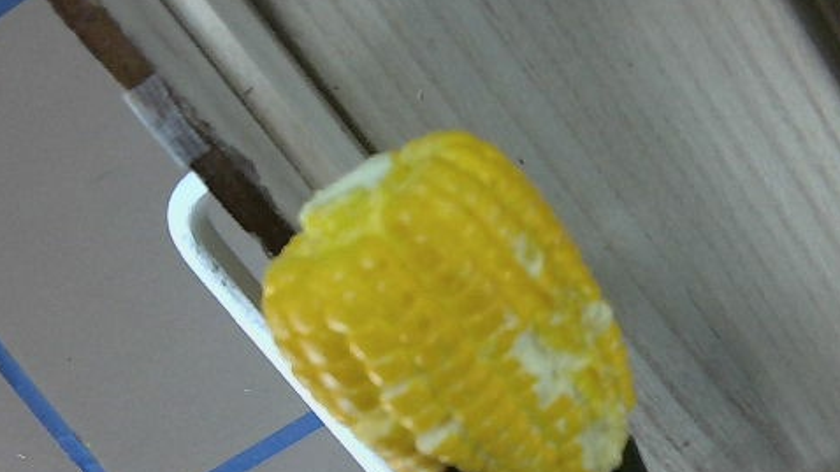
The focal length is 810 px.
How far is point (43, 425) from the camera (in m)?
0.400
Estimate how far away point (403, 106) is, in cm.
24.6
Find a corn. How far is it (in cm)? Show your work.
Location: (436, 309)
Endpoints: (388, 460), (596, 287)
Size in the image = √((596 - 388)² + (460 - 287)²) = 271 px
Real size ≈ 4.6 cm
Depth = focal length · real size / size in the image = 810 · 4.6 / 271 = 13.7 cm
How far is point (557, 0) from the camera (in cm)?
24.0
